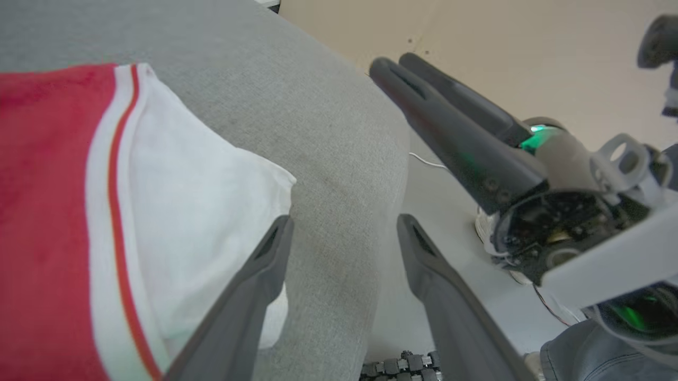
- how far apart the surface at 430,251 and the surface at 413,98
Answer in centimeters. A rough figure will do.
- ~5 cm
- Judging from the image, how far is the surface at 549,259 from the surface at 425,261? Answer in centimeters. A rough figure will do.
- 5 cm
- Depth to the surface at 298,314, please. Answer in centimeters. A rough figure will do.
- Somewhere near 15 cm.
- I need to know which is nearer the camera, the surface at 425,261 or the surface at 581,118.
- That would be the surface at 425,261.
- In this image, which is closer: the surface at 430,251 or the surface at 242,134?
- The surface at 430,251, I think.
